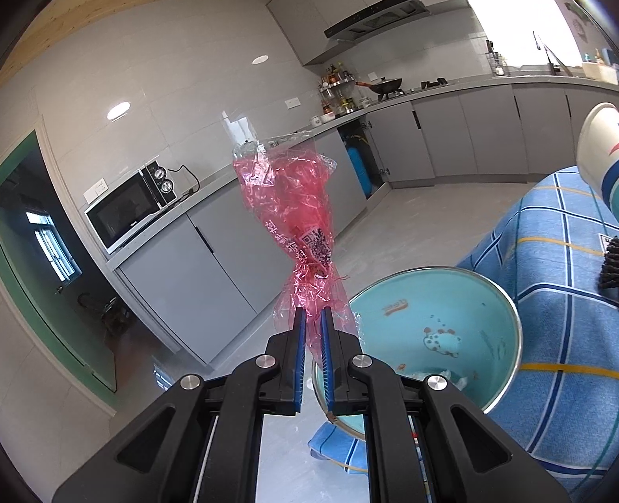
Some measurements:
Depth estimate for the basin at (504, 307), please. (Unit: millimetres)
It's 183 millimetres away.
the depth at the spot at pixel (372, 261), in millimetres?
1359 millimetres.
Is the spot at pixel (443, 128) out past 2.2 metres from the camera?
No.
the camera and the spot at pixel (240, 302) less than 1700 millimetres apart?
Yes.
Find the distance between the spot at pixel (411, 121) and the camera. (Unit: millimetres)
I'd say 1554 millimetres.
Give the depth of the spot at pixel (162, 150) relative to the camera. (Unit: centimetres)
The depth is 131.6 centimetres.
